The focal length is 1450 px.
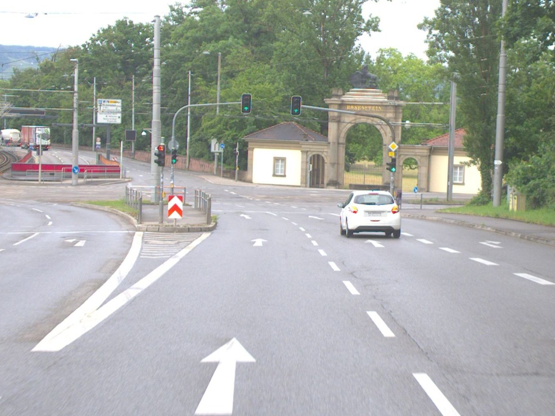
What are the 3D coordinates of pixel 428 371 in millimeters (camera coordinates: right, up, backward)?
(1214, -1307, -11652)

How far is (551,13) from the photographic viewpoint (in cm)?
6474

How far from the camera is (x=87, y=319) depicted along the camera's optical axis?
16.0 meters

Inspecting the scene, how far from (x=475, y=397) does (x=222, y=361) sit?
2700mm

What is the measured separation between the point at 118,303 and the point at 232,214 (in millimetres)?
30593

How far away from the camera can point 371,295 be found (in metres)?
19.3

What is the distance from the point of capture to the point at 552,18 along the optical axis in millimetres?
64446

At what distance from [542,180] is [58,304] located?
2040 inches

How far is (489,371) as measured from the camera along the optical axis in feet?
38.3

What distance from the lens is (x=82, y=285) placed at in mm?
21432

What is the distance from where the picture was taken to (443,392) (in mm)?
10512

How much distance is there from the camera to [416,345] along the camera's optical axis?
1379cm

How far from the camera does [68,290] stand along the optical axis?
2034 centimetres

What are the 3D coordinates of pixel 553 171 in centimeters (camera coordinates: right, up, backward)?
(1291, 170, -6783)

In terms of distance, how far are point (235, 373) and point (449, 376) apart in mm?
1679

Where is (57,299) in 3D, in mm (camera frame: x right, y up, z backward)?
(-2827, -1167, -18768)
